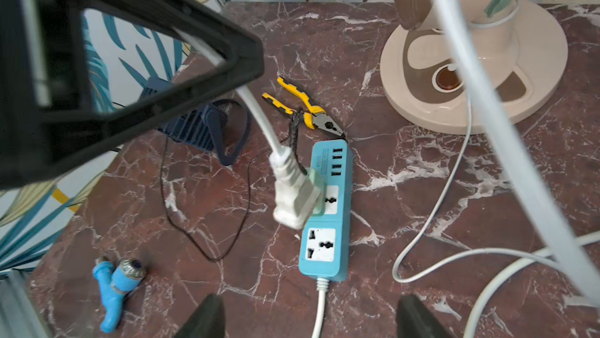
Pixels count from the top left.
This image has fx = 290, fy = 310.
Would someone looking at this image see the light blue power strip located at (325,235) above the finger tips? Yes.
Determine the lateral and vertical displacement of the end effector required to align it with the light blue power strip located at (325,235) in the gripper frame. The gripper should go 0.018 meters right and 0.147 meters down.
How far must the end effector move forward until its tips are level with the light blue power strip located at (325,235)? 0.191 meters forward.
